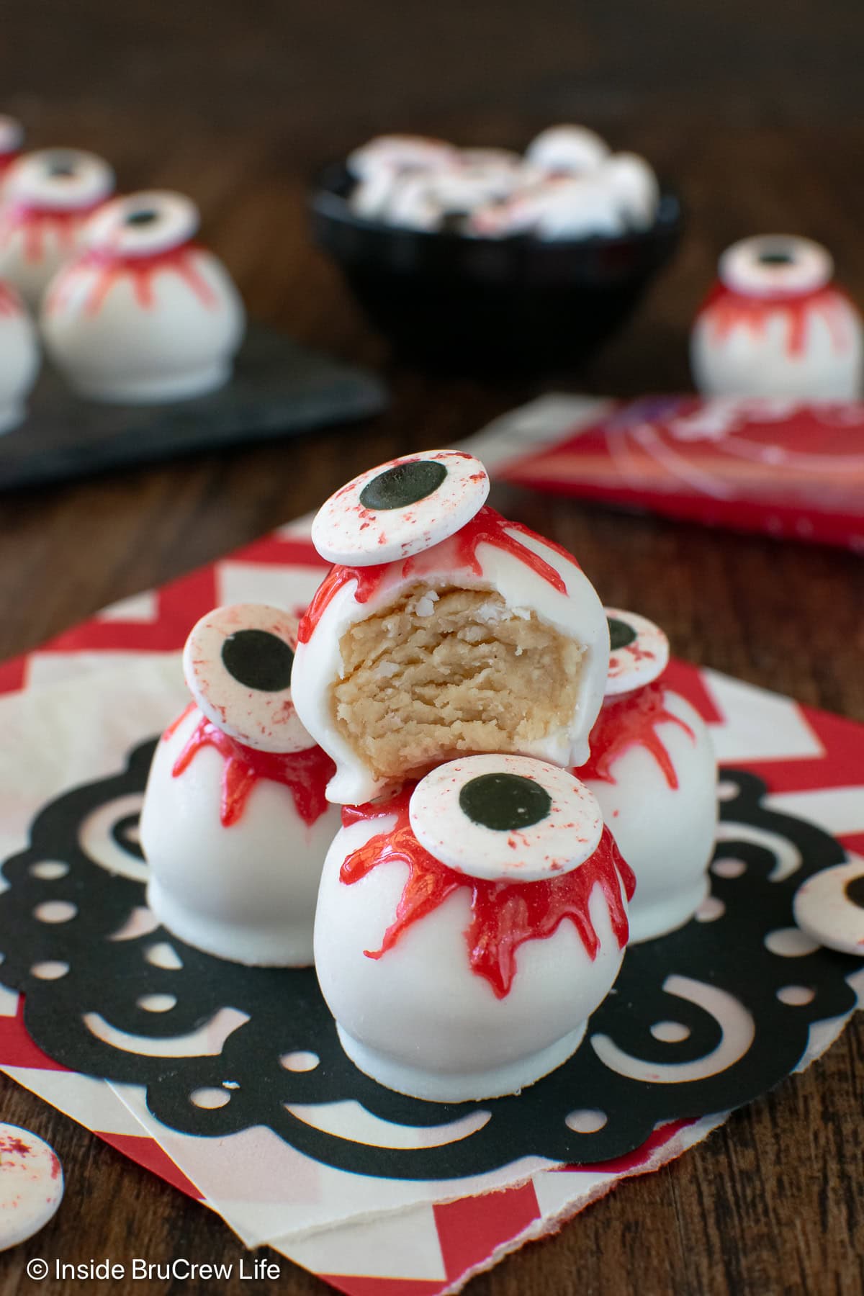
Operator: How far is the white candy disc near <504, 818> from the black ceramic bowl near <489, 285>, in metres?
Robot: 0.230
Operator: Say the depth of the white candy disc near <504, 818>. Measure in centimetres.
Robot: 24.7
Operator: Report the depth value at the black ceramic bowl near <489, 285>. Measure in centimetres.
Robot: 45.7
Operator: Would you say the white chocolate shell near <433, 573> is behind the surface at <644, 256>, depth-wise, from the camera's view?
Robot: nope
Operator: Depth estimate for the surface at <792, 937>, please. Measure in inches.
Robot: 11.3
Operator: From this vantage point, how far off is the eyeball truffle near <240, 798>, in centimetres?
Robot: 27.6
